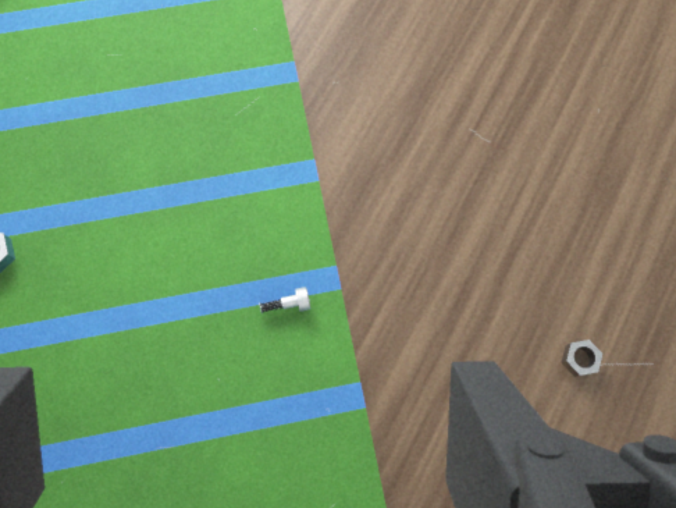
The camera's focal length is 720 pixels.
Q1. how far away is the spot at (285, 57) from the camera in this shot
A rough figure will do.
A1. about 398 mm

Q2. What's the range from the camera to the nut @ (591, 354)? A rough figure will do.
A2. about 359 mm

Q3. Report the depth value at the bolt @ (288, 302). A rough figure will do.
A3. about 354 mm

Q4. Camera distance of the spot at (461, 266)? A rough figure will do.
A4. about 373 mm

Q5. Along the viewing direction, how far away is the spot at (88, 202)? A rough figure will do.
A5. about 373 mm

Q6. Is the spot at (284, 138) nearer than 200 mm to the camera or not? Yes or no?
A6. no

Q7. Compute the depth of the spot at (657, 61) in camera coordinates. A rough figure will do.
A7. about 408 mm

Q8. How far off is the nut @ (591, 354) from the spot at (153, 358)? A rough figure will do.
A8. about 217 mm

